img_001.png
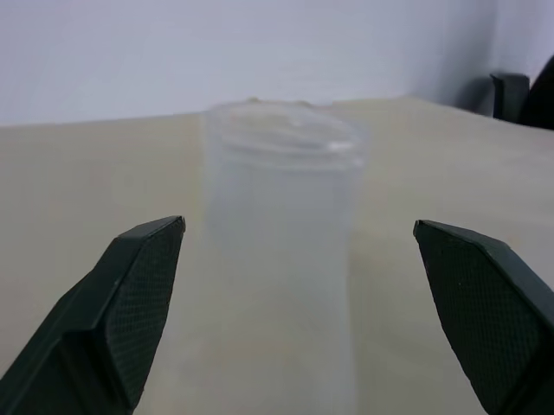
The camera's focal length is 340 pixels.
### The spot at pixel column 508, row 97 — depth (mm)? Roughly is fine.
~895 mm

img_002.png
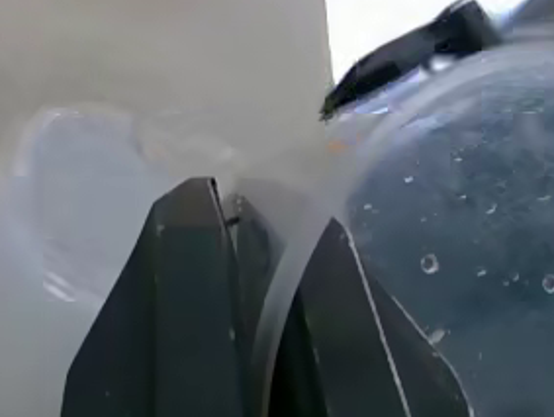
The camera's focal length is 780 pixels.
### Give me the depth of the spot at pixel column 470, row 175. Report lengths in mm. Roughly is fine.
~124 mm

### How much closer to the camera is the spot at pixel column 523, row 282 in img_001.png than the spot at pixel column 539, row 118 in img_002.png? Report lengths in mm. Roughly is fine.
55 mm

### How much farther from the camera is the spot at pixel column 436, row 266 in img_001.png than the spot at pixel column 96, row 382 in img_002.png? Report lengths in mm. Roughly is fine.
28 mm

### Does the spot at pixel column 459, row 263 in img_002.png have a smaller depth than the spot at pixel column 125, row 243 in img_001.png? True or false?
false

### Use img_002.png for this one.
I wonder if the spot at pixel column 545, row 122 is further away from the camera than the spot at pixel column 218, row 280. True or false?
true

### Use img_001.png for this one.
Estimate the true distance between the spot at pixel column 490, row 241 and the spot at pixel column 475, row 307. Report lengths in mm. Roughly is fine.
~15 mm

